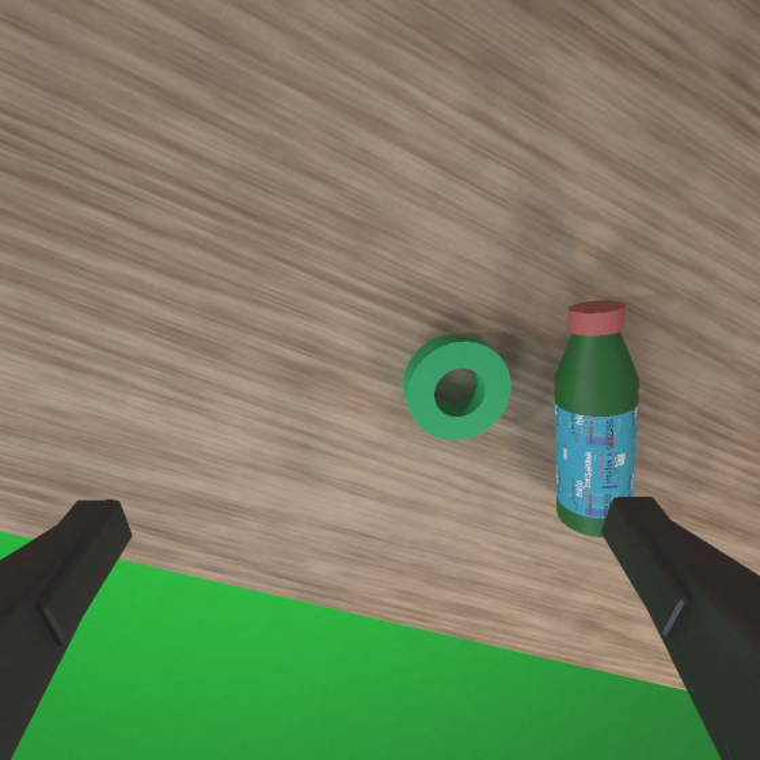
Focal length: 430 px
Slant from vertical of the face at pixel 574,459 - 31 degrees
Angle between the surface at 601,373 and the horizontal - 29 degrees
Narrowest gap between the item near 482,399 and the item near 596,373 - 3 centimeters
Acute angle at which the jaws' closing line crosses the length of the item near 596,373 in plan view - 80 degrees
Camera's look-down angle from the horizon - 69 degrees
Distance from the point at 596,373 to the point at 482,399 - 7 centimeters
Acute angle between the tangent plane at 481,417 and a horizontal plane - 1 degree
